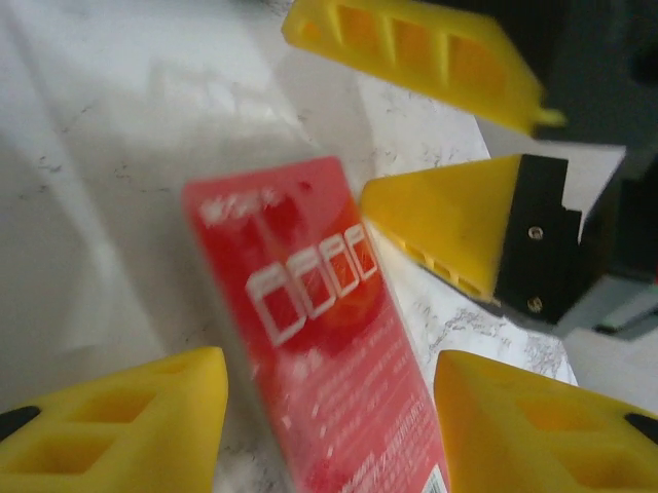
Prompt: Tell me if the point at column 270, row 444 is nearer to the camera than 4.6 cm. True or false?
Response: False

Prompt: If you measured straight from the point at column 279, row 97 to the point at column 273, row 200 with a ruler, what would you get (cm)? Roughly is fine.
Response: About 4 cm

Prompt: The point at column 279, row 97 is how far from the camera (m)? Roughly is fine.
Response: About 0.15 m

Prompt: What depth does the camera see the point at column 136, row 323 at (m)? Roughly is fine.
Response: About 0.10 m

